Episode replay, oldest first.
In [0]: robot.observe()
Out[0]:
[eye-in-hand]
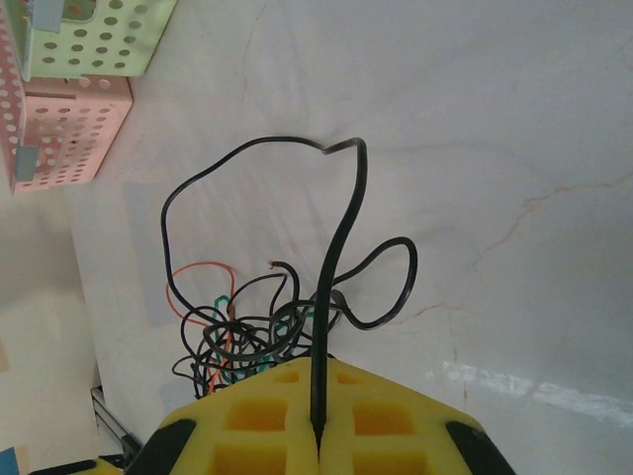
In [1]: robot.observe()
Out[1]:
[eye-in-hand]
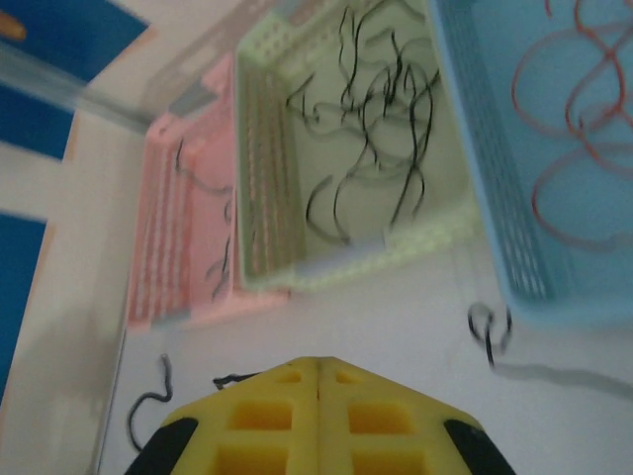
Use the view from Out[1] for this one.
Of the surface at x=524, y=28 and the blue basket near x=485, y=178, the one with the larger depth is the surface at x=524, y=28.
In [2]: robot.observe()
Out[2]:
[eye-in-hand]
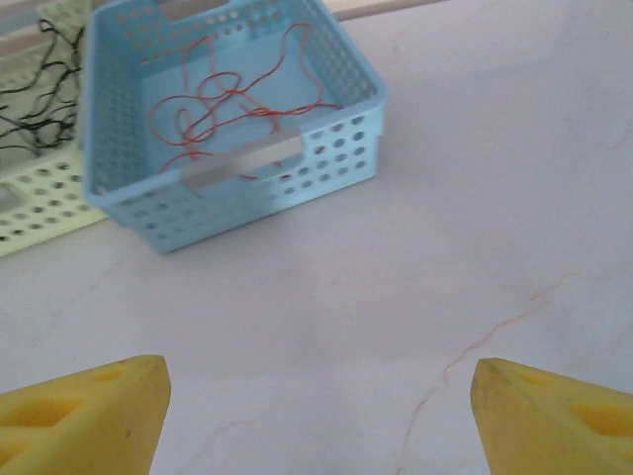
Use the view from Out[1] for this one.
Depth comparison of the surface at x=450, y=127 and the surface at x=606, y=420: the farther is the surface at x=450, y=127.
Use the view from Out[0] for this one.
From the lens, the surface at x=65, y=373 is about 70.5 cm away.
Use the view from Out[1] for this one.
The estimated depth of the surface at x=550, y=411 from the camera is 23.6 cm.
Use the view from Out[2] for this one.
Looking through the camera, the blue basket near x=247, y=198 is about 27.6 cm away.
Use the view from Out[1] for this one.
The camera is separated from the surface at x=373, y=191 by 35.9 cm.
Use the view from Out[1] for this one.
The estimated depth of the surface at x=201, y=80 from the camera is 47.5 cm.
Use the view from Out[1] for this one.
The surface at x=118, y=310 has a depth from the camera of 73.7 cm.
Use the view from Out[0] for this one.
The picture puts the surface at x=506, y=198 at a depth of 12.4 cm.
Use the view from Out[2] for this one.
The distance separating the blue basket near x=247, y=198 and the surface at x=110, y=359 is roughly 14.7 cm.
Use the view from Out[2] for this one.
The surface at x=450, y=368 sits 22.8 cm from the camera.
